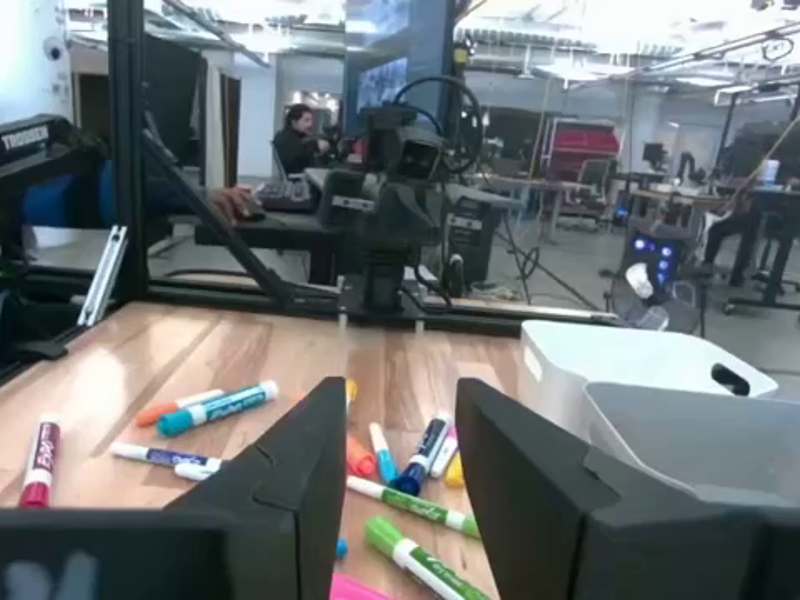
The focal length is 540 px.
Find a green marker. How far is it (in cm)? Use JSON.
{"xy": [412, 559], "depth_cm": 31.9}
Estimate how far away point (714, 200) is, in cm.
435.6
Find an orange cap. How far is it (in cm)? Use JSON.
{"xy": [360, 459], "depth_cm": 42.6}
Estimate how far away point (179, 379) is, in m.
0.545
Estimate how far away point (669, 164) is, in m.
4.560
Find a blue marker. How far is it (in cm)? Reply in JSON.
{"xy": [245, 399], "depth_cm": 49.3}
